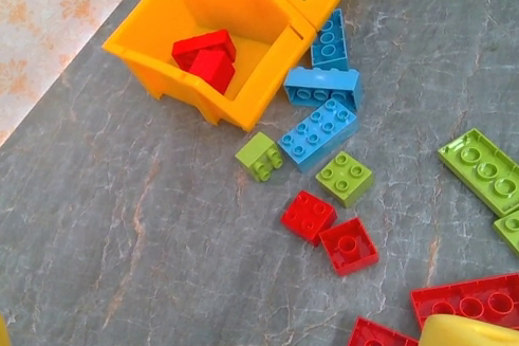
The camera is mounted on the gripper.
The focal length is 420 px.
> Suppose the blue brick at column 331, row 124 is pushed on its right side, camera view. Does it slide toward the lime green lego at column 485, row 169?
No
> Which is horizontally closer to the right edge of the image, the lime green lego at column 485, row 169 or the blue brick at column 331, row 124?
The lime green lego
